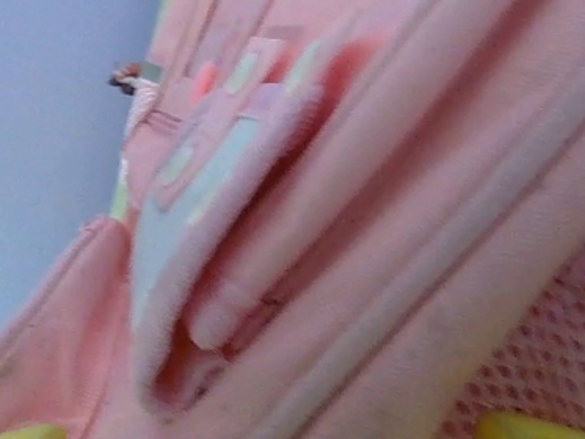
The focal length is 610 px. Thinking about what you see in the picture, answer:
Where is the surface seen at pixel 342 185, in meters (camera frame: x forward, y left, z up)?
(0.098, -0.008, 0.005)

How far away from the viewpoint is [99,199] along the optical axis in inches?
26.17

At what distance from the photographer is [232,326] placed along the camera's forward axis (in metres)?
0.10

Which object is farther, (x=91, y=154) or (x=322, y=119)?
(x=91, y=154)

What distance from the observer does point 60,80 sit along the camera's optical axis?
622mm

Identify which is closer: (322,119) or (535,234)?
(535,234)

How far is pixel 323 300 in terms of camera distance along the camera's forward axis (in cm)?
9.4

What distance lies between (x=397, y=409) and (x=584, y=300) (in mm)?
34

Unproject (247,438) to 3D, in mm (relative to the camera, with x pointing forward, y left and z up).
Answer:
(90, 7, -32)

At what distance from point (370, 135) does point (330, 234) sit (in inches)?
0.68

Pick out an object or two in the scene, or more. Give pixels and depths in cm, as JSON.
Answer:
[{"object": "bag", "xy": [428, 145], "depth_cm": 9.4}]

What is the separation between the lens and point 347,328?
0.09 m

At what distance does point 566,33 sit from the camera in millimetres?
86

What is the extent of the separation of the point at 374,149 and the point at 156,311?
0.148 ft

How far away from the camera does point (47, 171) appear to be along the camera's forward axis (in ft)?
2.08

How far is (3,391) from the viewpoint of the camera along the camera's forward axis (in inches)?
4.76

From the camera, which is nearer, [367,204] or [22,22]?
[367,204]
